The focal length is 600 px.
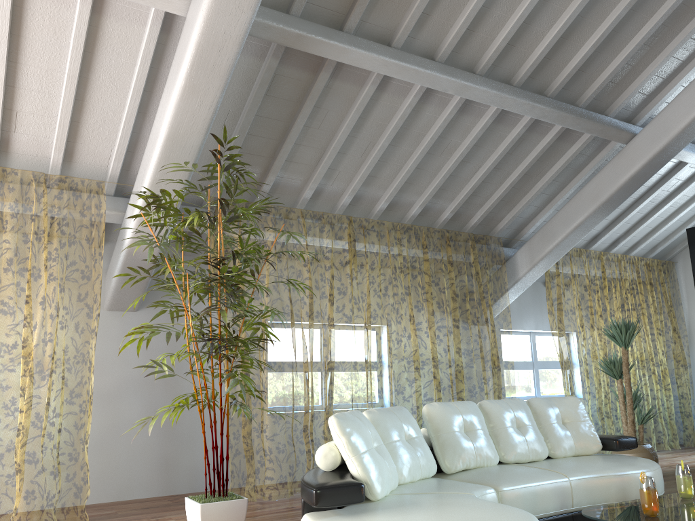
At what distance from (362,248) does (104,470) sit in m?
6.69

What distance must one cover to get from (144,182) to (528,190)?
13.6 feet

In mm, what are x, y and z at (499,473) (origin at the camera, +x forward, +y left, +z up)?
(3480, -881, -1230)

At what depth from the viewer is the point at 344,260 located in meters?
11.0

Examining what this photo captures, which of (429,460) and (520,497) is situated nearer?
(520,497)

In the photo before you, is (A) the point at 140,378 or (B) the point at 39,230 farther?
(B) the point at 39,230

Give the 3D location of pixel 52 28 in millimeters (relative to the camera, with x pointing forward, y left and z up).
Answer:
(3859, 1891, 1486)

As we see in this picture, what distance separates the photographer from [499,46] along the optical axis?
4822 mm

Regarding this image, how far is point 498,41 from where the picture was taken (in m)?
4.79

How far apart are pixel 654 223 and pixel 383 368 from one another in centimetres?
506

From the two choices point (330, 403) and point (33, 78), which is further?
point (330, 403)

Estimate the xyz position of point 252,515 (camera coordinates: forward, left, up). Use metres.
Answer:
(4.46, 0.70, -1.89)

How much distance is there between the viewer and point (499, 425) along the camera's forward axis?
13.0 ft

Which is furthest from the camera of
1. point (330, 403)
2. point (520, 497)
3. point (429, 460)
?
point (330, 403)

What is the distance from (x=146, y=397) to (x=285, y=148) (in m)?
2.58

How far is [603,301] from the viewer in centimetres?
1404

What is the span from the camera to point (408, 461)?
3.32 m

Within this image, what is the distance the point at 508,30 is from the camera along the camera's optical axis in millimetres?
4719

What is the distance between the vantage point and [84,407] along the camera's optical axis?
394 inches

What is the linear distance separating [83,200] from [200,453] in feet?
22.8

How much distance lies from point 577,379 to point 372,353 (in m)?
4.92

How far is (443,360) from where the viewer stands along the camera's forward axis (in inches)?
438

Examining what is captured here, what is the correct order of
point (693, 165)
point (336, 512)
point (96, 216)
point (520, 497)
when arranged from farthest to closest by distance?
point (96, 216), point (693, 165), point (520, 497), point (336, 512)
